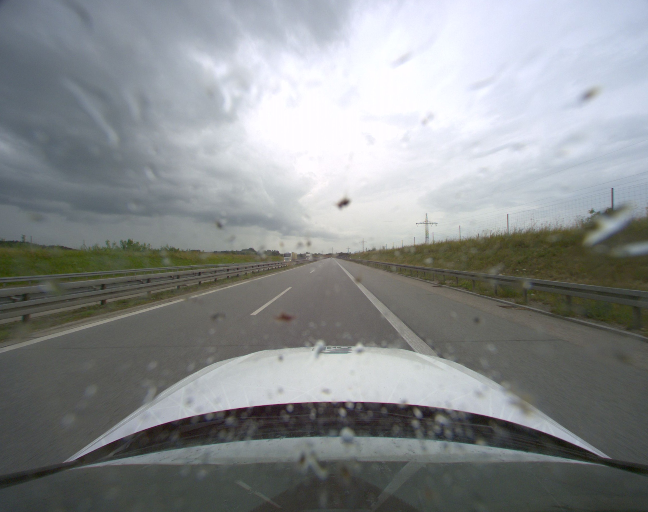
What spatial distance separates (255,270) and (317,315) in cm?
1851

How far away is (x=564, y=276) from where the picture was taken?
26.4 feet

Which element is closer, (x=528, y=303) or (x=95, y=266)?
(x=528, y=303)

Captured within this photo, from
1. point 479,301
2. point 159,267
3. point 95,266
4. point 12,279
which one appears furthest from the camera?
point 159,267

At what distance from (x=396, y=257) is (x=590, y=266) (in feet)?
76.3

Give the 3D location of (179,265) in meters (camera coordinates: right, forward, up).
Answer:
(-23.43, 38.08, -1.71)

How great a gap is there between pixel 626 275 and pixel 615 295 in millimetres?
2620

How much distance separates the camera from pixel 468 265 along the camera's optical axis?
547 inches

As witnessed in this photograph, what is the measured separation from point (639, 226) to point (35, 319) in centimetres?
1798

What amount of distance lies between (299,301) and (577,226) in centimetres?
1144

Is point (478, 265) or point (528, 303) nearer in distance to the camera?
point (528, 303)

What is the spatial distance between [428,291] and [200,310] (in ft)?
27.5

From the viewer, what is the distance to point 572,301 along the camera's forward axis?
21.6 feet

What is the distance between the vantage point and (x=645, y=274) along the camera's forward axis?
20.3 feet

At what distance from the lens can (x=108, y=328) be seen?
5588mm

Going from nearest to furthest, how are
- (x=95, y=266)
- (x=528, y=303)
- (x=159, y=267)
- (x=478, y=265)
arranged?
(x=528, y=303), (x=478, y=265), (x=95, y=266), (x=159, y=267)

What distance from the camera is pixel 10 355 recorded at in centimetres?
402

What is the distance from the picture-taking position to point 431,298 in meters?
8.49

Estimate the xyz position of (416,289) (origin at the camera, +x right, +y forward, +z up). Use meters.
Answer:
(3.90, 10.77, -1.51)

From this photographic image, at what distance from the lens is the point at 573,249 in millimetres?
9012

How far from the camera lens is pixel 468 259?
47.9ft

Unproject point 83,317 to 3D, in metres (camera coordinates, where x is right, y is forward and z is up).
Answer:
(-6.76, 6.69, -1.71)
